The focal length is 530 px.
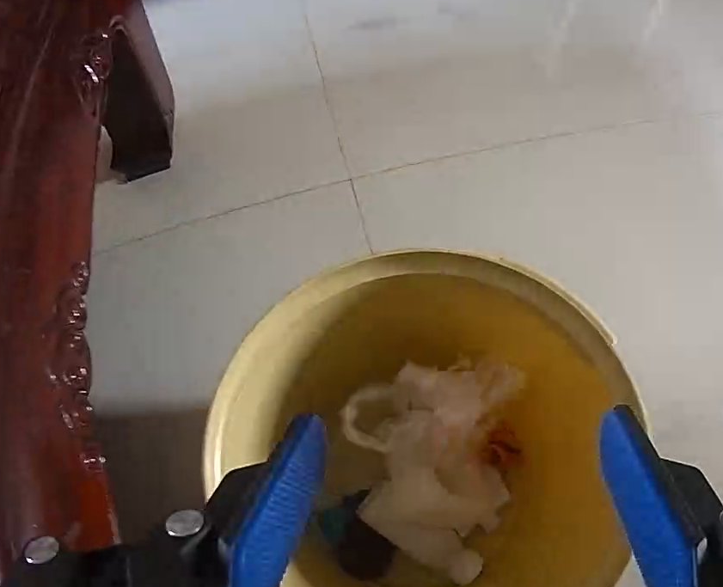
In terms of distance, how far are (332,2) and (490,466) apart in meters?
0.838

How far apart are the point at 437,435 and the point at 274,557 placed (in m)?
0.369

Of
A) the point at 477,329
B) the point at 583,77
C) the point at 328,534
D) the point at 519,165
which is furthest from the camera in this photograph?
the point at 583,77

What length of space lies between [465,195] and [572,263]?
17.1cm

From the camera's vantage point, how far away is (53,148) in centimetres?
35.9

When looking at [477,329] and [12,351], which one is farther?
[477,329]

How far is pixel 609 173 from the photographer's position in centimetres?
69.8

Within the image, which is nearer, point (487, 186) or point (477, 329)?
point (477, 329)

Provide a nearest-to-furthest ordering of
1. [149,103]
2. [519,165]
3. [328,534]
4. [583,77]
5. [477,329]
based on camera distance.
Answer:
[477,329] → [328,534] → [149,103] → [519,165] → [583,77]

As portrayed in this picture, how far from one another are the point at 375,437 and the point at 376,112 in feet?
1.568

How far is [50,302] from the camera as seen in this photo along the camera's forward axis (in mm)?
315

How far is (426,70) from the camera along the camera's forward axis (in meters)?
0.797

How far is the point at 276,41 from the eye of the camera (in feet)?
2.775

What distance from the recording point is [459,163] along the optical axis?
71.6 cm

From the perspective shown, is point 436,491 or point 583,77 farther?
point 583,77

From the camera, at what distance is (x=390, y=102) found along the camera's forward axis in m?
0.772

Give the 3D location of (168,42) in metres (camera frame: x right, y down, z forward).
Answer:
(-0.381, -0.458, 0.868)

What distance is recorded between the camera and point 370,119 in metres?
0.757

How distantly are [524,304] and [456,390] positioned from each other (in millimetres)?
135

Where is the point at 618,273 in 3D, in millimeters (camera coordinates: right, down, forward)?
(334, -26, 633)

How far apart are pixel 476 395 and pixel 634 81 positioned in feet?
2.221

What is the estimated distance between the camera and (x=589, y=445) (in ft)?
1.205

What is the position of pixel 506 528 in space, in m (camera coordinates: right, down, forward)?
(0.144, 0.250, 0.502)
